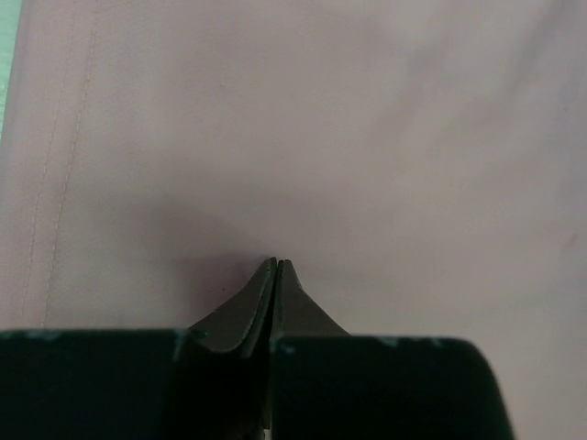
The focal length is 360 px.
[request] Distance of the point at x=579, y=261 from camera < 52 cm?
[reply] Yes.
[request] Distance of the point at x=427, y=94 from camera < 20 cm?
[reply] Yes.
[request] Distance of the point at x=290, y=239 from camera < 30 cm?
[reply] Yes.
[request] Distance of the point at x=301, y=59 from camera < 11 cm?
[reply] No.
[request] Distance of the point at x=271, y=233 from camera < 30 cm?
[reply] Yes.
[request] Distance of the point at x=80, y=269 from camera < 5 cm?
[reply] No.
